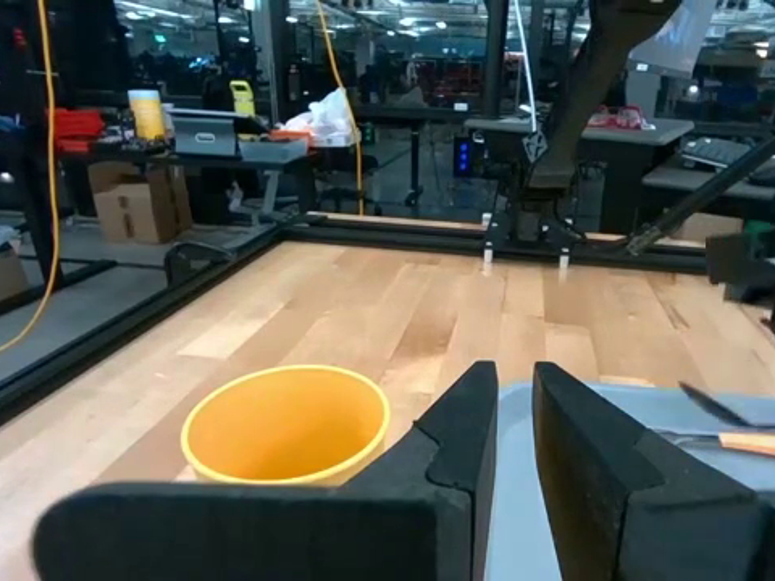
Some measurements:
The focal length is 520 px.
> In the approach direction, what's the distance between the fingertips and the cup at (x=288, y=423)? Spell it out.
Eleven centimetres
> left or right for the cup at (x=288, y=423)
Left
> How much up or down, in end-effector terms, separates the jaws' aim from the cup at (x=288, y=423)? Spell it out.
Down: nine centimetres
